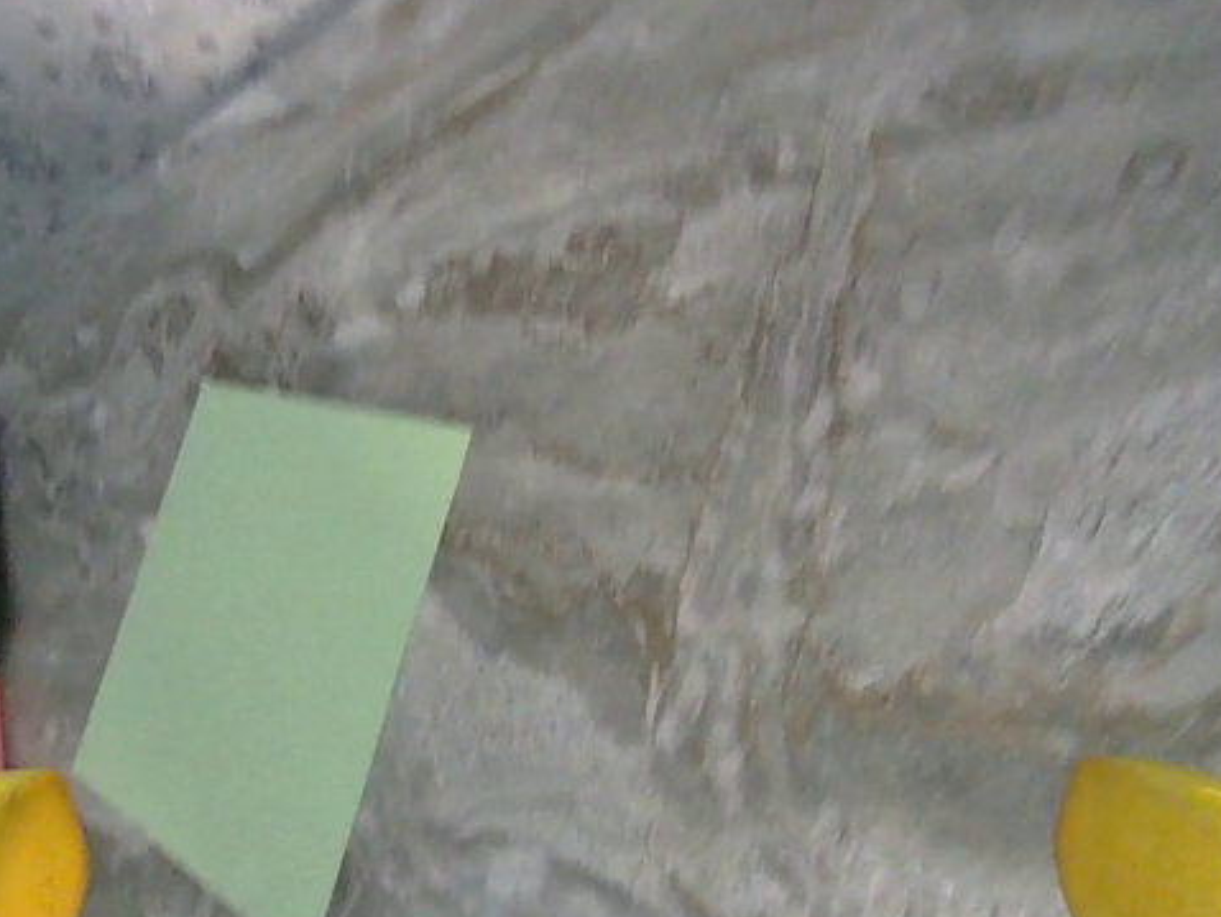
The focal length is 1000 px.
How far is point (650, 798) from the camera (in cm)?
28.0
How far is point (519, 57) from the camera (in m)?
0.41
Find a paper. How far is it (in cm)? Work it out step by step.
Position in the image: (264, 632)
Edges: (190, 873), (332, 403)
Size in pixels = sqrt((332 - 190)**2 + (873 - 403)**2) = 491 px
Actual size ~ 19.7 cm
Depth = focal length * actual size / size in pixels = 1000 * 19.7 / 491 = 40.1 cm
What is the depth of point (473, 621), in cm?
34.0
